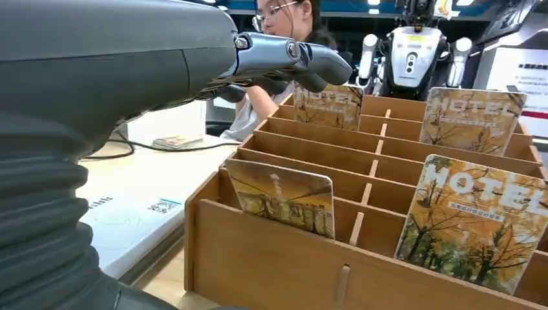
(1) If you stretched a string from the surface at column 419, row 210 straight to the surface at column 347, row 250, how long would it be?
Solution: I get 2.9 cm.
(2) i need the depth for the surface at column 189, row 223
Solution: It's roughly 11.7 cm from the lens.
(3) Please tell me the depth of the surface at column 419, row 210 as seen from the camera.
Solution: I'd say 9.8 cm.
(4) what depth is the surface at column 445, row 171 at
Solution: I'd say 9.3 cm.
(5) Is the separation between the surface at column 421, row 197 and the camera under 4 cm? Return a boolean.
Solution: False
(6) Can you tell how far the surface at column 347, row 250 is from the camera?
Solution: It's 9.4 cm away.
